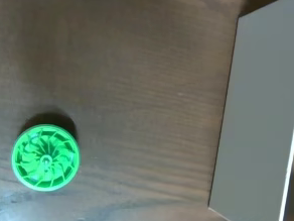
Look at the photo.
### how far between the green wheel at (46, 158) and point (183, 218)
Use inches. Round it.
6 inches

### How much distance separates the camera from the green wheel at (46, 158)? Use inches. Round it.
10 inches

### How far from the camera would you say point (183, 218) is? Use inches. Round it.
12 inches

